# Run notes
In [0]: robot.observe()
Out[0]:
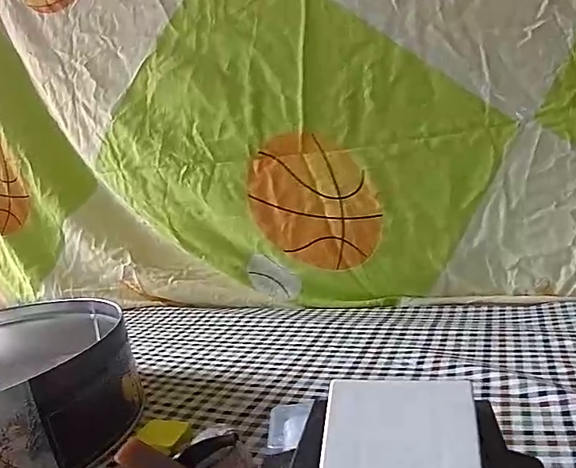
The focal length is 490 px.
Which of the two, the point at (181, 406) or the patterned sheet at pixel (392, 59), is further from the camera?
The patterned sheet at pixel (392, 59)

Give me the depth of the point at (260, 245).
584mm

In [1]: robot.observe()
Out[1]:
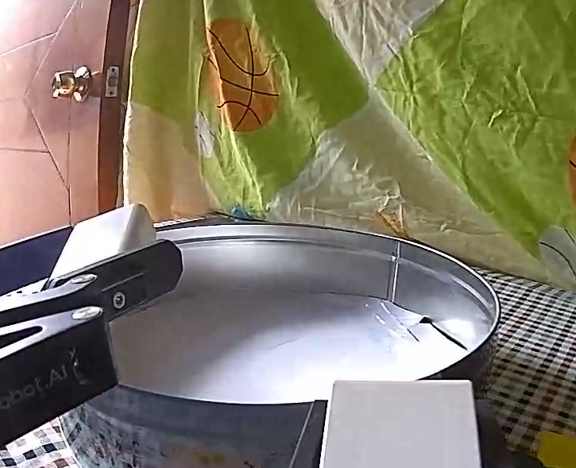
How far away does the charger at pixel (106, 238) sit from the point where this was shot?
178mm

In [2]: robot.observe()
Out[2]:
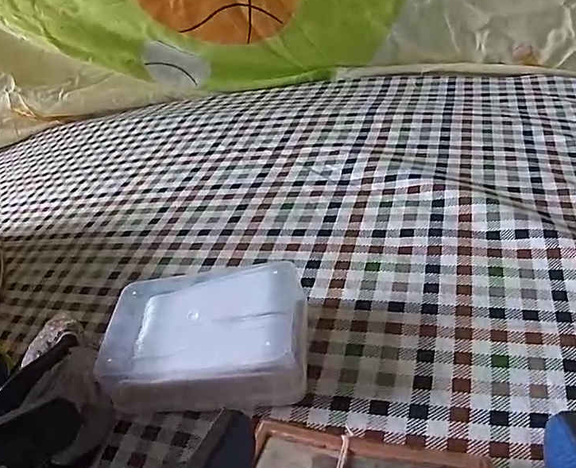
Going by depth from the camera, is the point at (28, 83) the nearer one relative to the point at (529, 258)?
No

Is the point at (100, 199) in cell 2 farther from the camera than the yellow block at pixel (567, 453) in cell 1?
Yes

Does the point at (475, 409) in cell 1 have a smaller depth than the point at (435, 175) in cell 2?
Yes

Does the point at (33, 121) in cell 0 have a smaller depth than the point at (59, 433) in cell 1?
No

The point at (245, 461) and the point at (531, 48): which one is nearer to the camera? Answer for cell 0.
The point at (245, 461)

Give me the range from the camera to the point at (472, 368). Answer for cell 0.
352mm

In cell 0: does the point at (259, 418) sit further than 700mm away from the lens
No

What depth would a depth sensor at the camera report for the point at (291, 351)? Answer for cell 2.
156mm

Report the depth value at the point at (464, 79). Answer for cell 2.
384mm

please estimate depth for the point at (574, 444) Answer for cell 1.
183mm

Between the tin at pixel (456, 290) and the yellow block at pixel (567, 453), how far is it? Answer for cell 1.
150mm

